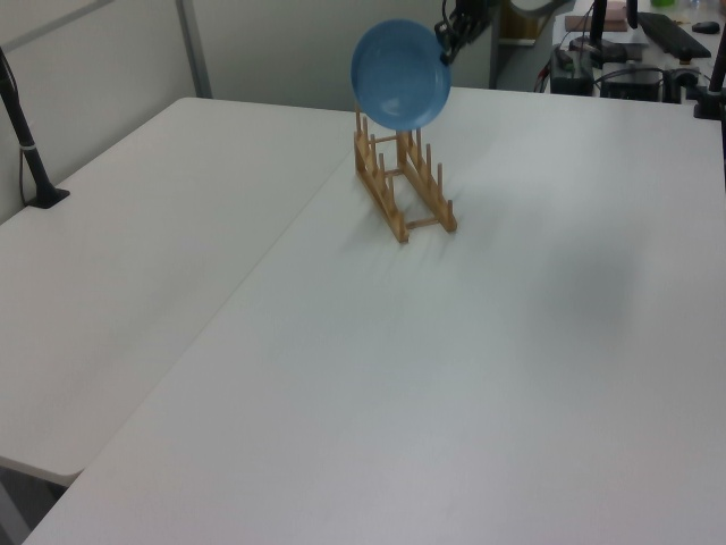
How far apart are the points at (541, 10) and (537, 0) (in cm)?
2.1
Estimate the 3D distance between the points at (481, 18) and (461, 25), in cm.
4.1
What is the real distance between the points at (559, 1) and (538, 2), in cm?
3.0
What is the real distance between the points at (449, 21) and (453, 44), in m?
0.058
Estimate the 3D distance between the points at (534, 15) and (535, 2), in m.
0.027
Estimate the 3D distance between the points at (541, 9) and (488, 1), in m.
0.167
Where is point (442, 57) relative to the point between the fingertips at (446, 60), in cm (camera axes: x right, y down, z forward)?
-0.8, -0.1, -1.7
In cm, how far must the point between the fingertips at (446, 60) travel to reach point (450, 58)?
2.1
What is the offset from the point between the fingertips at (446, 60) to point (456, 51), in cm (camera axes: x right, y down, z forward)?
1.6, -0.8, -2.7
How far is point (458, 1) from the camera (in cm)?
116.9
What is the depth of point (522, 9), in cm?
100.8
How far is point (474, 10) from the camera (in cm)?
116.0
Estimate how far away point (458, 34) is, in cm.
122.4
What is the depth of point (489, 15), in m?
1.173
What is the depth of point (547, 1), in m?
0.983
